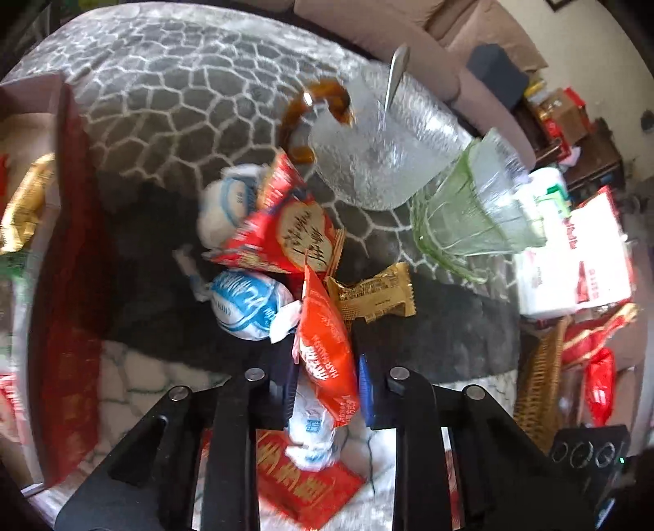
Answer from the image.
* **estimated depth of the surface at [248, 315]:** 10.3 centimeters.
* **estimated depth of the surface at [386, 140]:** 13.3 centimeters.
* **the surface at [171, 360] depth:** 10.7 centimeters.
